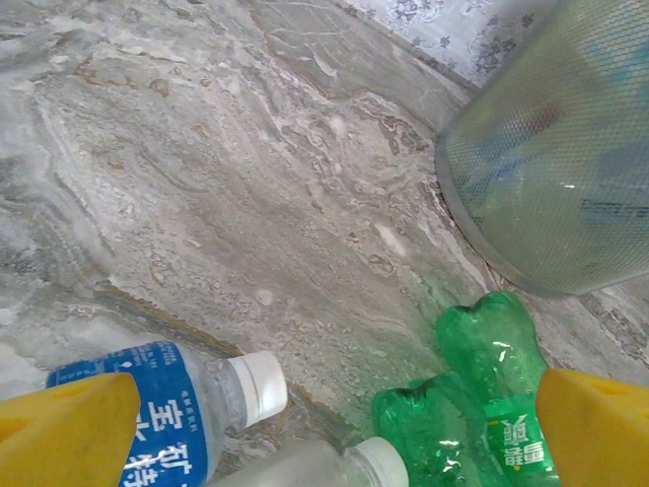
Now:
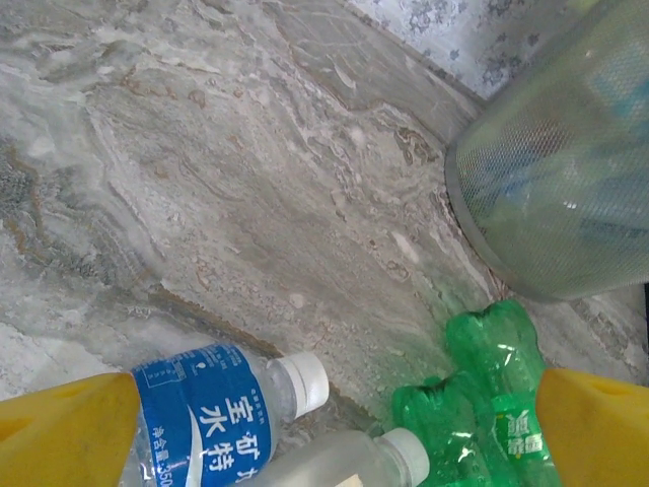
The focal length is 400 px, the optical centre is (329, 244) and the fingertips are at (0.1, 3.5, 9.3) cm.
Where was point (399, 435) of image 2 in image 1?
[372, 445]
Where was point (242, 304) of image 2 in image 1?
[201, 301]
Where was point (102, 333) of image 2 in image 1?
[37, 334]
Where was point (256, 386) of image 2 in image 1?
[189, 387]
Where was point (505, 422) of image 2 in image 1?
[501, 429]
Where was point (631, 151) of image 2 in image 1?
[631, 119]
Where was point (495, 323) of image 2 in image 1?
[488, 318]
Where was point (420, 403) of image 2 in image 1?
[399, 408]
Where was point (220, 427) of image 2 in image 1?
[139, 436]
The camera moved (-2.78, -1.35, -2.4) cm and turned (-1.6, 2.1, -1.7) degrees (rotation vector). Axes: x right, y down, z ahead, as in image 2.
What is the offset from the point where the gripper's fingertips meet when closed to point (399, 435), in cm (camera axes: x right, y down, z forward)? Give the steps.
Same point in image 1: (372, 445)
Lens distortion: small
Corrected for the turn = (372, 445) rotated by (1.6, -2.1, 1.7) degrees = (351, 432)
Disparity in x = 351 - 399 = -48 px
Pixels from centre = 351 - 329 = 22 px
Depth = (focal length * move right - pixels from centre * move ahead) / disparity = (400 * (-2.78) - 22 * (-2.4)) / (-48) = (-1112 - (-52.8)) / (-48) = -1059.2 / (-48) = 22.1 cm
Right of the camera ~ 3.9 cm
Down from the camera ~ 10.7 cm
From the fingertips = (right, down, depth) - fingertips = (3.9, 10.7, 22.1) - (0.1, 3.5, 9.3) = (3.8, 7.2, 12.8) cm
Between the fingers? no
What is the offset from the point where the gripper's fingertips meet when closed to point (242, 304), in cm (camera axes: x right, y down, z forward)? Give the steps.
Same point in image 1: (201, 301)
Lens distortion: small
Corrected for the turn = (201, 301) rotated by (1.6, -2.1, 1.7) degrees = (184, 286)
Disparity in x = 184 - 242 = -58 px
Pixels from centre = 184 - 329 = -145 px
Depth = (focal length * move right - pixels from centre * move ahead) / disparity = (400 * (-2.78) - (-145) * (-2.4)) / (-58) = (-1112 - 348) / (-58) = -1460 / (-58) = 25.2 cm
Right of the camera = (x - centre x) * depth / focal length = (242 - 329) * 25.2 / 400 = -5.5 cm
Down from the camera = (y - centre y) * depth / focal length = (304 - 244) * 25.2 / 400 = 3.8 cm
From the fingertips = (right, down, depth) - fingertips = (-5.5, 3.8, 25.2) - (0.1, 3.5, 9.3) = (-5.6, 0.3, 15.9) cm
Between the fingers? no
